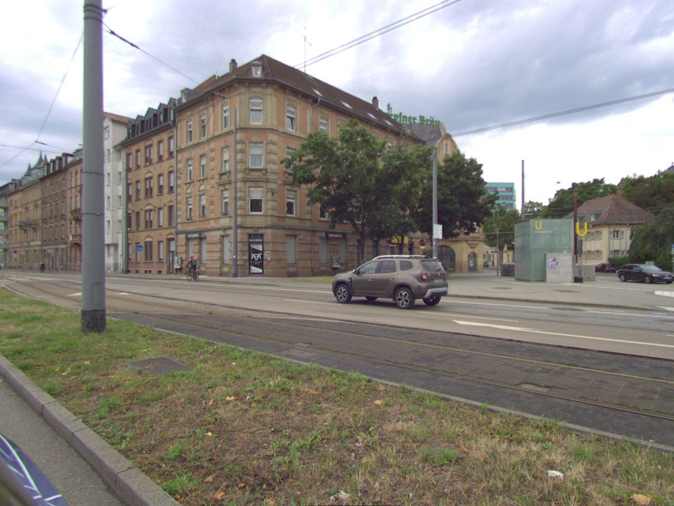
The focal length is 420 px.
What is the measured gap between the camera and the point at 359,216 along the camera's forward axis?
118ft

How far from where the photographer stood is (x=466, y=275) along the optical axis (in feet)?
42.4

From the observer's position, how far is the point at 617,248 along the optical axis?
217 ft

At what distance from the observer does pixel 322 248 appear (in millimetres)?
38538

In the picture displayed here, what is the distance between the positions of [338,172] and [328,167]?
3.20 feet

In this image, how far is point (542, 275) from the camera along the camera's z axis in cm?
2738

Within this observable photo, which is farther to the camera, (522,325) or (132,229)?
(132,229)

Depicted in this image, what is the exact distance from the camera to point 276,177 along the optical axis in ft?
113

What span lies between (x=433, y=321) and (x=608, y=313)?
6046 mm

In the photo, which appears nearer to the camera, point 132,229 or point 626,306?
point 626,306

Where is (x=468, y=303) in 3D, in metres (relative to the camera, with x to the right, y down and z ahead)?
(4.82, 1.82, 15.28)

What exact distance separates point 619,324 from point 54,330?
495 inches

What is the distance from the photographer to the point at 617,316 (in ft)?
37.4

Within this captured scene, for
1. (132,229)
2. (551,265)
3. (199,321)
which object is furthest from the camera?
(132,229)

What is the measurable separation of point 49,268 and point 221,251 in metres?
37.6

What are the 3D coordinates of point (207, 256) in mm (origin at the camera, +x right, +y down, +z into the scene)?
(-11289, 287, 37047)

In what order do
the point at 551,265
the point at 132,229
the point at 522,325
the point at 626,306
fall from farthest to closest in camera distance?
the point at 132,229 > the point at 551,265 > the point at 626,306 > the point at 522,325

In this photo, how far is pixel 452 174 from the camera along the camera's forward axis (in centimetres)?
3922

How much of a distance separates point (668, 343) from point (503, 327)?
2.94 meters

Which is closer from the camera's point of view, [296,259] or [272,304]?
[272,304]

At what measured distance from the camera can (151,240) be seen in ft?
145

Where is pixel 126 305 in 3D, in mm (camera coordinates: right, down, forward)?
(-7268, 1755, 14834)

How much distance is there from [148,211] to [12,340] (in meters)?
40.2
